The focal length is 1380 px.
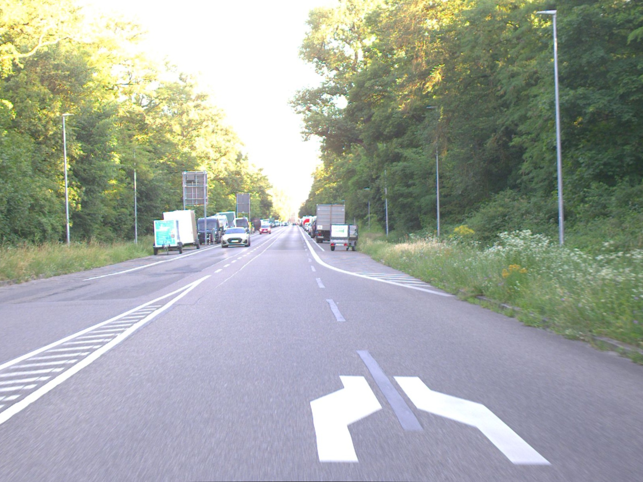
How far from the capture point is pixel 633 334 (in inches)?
696

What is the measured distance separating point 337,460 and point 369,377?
5211mm

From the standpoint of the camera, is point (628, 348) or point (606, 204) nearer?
point (628, 348)

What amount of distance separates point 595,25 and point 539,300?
26857mm

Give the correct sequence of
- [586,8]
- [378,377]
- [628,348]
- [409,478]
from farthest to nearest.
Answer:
1. [586,8]
2. [628,348]
3. [378,377]
4. [409,478]

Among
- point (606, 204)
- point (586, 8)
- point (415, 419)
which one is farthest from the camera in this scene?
point (586, 8)

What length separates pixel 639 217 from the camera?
1638 inches

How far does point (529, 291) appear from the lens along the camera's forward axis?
25.3m

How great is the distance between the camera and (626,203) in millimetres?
45782

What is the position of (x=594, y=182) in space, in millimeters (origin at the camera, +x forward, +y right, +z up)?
(53602, 10582, 2265)

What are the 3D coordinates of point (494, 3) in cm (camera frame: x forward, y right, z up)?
(6755, 847, 1155)

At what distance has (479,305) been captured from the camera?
93.6 ft

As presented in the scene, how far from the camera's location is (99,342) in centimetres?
1875

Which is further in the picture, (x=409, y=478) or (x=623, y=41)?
(x=623, y=41)

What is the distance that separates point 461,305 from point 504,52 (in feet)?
147

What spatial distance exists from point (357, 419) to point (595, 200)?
4113 cm

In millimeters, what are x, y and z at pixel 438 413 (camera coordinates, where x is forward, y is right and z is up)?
(11711, 991, -1459)

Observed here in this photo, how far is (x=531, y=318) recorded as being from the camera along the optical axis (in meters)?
23.4

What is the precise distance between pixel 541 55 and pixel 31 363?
49074 millimetres

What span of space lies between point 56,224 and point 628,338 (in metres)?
57.7

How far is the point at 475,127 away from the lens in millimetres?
76522

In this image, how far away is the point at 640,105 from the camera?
51.9 meters
